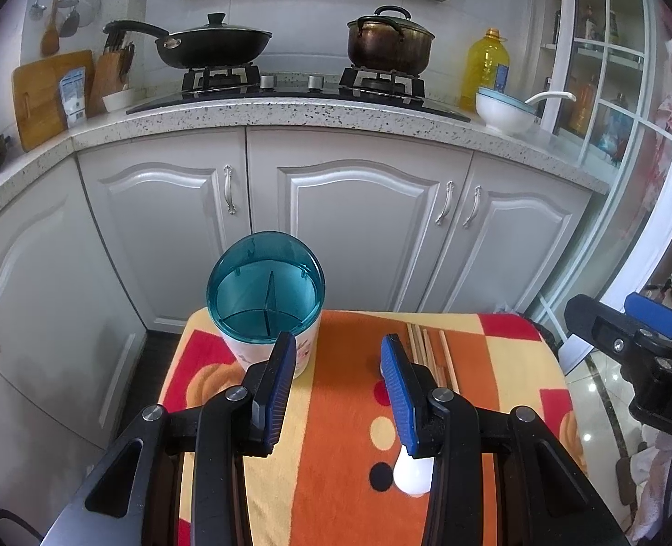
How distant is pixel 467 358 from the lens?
367mm

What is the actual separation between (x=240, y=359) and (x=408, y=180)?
445 mm

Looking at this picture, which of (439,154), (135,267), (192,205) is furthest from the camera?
(135,267)

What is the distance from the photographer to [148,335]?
2.779ft

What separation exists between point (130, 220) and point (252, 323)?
519 millimetres

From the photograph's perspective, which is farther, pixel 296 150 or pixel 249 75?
pixel 249 75

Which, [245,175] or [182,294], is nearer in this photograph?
[245,175]

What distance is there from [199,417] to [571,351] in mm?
963

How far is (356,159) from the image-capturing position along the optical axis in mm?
498

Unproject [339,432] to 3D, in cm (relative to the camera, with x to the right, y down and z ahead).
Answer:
(0.4, 17.9, 28.4)

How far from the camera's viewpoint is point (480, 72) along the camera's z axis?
0.685 m

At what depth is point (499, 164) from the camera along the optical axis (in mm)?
497

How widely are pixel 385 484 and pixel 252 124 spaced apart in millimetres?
546

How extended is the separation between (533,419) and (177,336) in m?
1.041

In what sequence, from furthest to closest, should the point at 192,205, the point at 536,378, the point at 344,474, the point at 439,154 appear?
1. the point at 192,205
2. the point at 439,154
3. the point at 536,378
4. the point at 344,474

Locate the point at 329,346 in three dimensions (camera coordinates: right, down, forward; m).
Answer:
(-0.008, 0.099, 0.373)

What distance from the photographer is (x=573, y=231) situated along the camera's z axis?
2.015 ft

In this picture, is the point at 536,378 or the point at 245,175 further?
the point at 245,175

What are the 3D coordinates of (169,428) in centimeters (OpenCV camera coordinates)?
(-4.9, 4.6, 6.4)

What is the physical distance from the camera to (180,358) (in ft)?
1.074

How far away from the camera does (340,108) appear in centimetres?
41.2

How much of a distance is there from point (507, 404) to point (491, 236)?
1.459 feet

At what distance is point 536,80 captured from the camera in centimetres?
73.3
